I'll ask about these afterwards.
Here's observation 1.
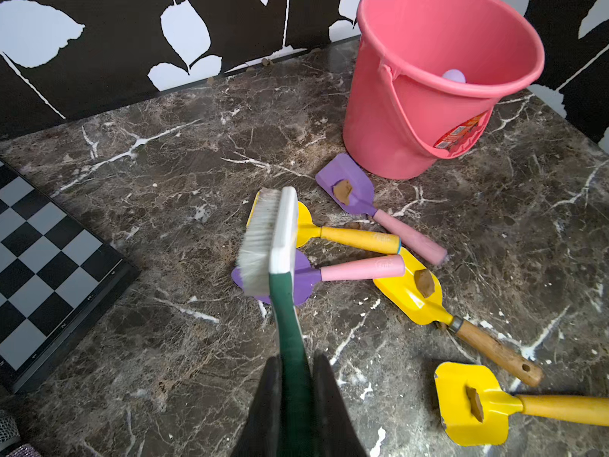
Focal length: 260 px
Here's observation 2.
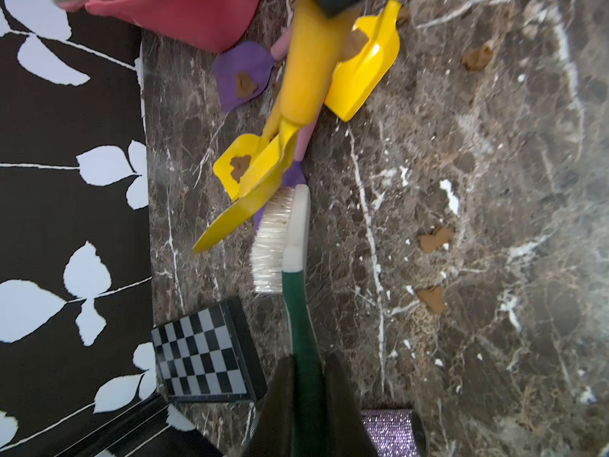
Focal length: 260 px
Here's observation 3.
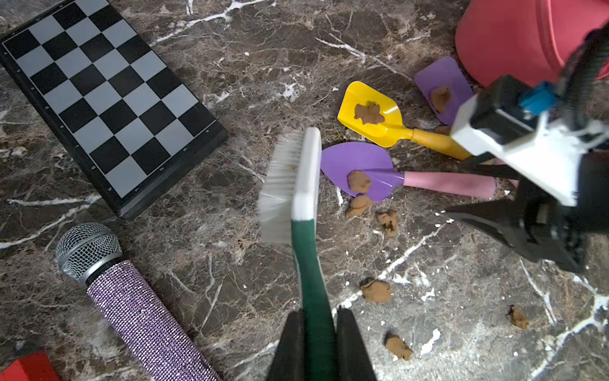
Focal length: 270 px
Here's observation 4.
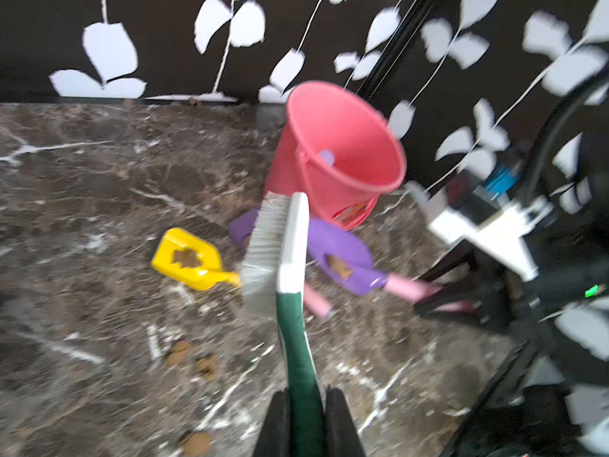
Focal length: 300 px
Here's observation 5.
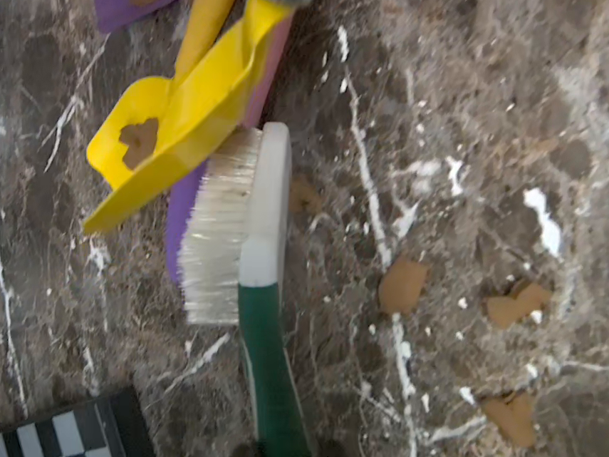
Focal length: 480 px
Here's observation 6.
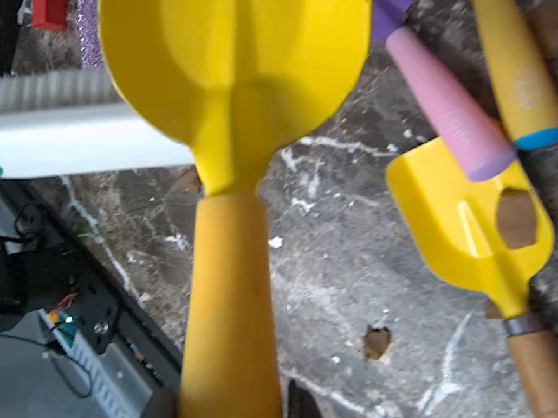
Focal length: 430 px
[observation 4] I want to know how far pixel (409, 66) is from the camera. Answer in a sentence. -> From the lens, pixel (409, 66) is about 0.812 m away.
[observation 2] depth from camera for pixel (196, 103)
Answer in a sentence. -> The depth of pixel (196, 103) is 0.424 m.
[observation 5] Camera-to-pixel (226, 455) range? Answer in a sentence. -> Along the camera's viewing axis, pixel (226, 455) is 0.352 m out.
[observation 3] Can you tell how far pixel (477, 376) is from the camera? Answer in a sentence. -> The distance from the camera to pixel (477, 376) is 0.301 m.
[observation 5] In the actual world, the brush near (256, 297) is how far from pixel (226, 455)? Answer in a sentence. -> The straight-line distance between the brush near (256, 297) and pixel (226, 455) is 0.275 m.
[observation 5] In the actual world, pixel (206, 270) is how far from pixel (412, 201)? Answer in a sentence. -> In the real scene, pixel (206, 270) and pixel (412, 201) are separated by 0.157 m, point to point.
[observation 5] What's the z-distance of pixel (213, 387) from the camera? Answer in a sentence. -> Seen from the camera, pixel (213, 387) lies at a depth of 0.349 m.
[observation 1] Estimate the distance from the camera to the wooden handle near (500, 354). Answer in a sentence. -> Along the camera's viewing axis, the wooden handle near (500, 354) is 0.297 m out.
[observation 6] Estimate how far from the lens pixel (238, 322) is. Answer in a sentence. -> By my estimate, pixel (238, 322) is 0.087 m from the camera.
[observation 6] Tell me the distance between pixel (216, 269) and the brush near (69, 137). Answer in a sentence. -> The distance from pixel (216, 269) to the brush near (69, 137) is 0.082 m.
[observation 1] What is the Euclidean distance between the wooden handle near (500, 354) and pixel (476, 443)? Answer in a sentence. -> The distance from the wooden handle near (500, 354) to pixel (476, 443) is 0.088 m.
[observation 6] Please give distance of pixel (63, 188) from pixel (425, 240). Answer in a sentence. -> Going straight from pixel (63, 188) to pixel (425, 240) covers 0.419 m.
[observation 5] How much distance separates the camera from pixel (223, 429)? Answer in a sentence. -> The depth at pixel (223, 429) is 0.350 m.
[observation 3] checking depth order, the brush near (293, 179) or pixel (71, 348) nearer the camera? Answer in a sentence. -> Between the brush near (293, 179) and pixel (71, 348), the lens is nearest to the brush near (293, 179).
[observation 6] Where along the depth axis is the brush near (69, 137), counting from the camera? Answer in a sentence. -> By my estimate, the brush near (69, 137) is 0.137 m from the camera.
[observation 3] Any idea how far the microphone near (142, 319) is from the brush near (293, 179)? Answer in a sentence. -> Measured in 3D, the distance from the microphone near (142, 319) to the brush near (293, 179) is 0.226 m.
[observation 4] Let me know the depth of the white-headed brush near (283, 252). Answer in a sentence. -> From where the picture was taken, the white-headed brush near (283, 252) is about 0.131 m away.
